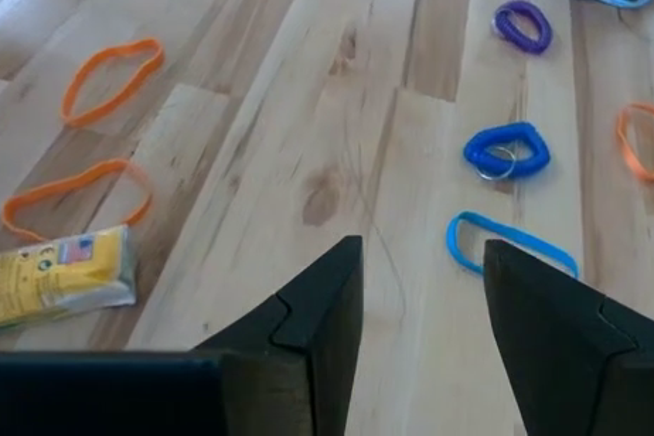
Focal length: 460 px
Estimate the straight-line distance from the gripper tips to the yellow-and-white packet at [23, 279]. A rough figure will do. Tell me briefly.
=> Roughly 18 cm.
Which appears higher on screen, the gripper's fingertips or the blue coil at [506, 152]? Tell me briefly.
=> In the image, the blue coil at [506, 152] appears higher than the gripper's fingertips.
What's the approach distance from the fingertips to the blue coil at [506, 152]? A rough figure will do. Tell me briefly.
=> 19 cm more.
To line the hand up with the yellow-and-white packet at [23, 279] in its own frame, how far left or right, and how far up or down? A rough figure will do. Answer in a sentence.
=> It's 16 cm to the left and 5 cm down in the gripper's frame.
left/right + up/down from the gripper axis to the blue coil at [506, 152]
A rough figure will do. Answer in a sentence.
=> In the tool frame, pointing the fingers straight at the blue coil at [506, 152] calls for a shift of 7 cm to the right and 3 cm down.
